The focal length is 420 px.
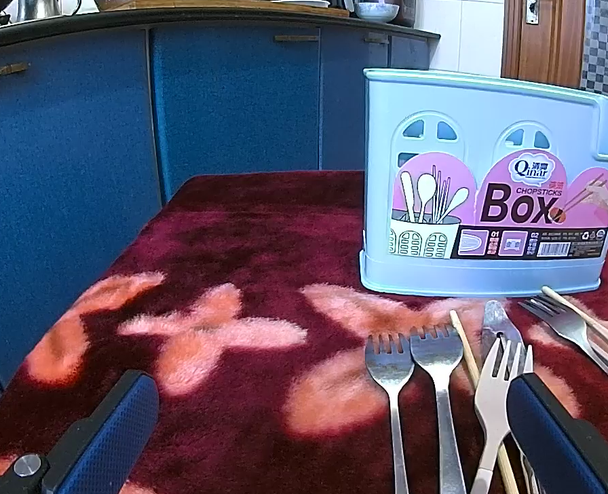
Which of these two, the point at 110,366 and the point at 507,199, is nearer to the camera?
the point at 110,366

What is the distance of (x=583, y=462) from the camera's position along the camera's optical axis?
6.1cm

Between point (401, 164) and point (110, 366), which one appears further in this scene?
point (401, 164)

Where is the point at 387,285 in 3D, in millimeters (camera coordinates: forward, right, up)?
(274, 56, -26)

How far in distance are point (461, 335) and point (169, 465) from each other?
157 mm

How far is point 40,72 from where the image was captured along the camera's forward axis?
435 millimetres

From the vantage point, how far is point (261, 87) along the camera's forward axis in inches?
31.27

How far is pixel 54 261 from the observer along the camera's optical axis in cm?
53.1

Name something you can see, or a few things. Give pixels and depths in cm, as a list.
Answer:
- white-handled fork [481, 476]: 12.6 cm
- light blue chopstick box [495, 184]: 22.8 cm

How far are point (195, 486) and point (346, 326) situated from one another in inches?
4.98

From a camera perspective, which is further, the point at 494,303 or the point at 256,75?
the point at 256,75

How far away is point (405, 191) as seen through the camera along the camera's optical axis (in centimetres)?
24.2

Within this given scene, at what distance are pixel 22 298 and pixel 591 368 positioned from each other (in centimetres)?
64.2

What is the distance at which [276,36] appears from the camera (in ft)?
2.545

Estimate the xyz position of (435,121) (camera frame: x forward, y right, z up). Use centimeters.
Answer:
(22.2, 7.4, 7.2)

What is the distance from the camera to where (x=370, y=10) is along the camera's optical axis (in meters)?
1.155

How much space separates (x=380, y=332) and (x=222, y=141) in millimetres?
613

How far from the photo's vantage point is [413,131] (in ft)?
0.745
